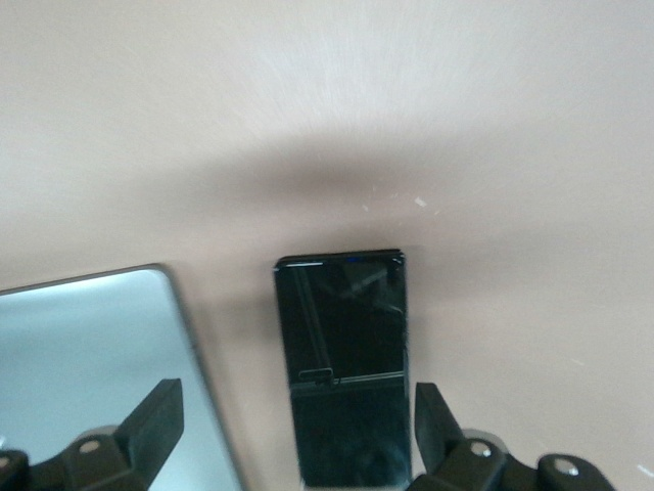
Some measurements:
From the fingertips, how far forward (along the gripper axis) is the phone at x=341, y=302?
5.8 cm
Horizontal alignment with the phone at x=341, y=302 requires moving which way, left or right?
Right
